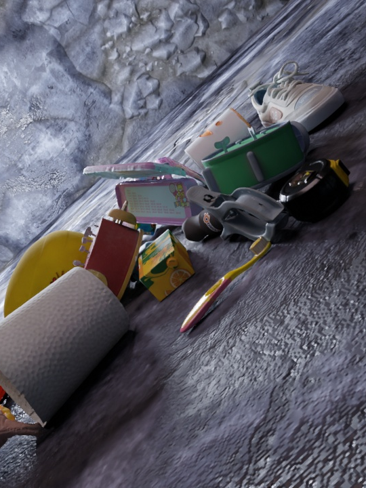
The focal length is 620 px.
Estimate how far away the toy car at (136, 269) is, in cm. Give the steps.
Opposite edges: (150, 240), (135, 285)
Physical span ≈ 7.3 cm
Span in pixels = √((150 − 135)² + (285 − 240)²) = 47 px
Distance from the camera = focal length × physical span ÷ span in pixels = 620 × 7.3 ÷ 47 = 96.3 cm
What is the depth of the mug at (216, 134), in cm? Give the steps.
Opposite edges: (193, 161), (243, 117)
Physical span ≈ 11.3 cm
Span in pixels = √((243 − 193)² + (161 − 117)²) = 67 px
Distance from the camera = focal length × physical span ÷ span in pixels = 620 × 11.3 ÷ 67 = 104.6 cm
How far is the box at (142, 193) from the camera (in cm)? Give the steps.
Opposite edges: (83, 173), (202, 178)
Physical span ≈ 19.2 cm
Span in pixels = √((202 − 83)² + (178 − 173)²) = 119 px
Distance from the camera = focal length × physical span ÷ span in pixels = 620 × 19.2 ÷ 119 = 100.0 cm
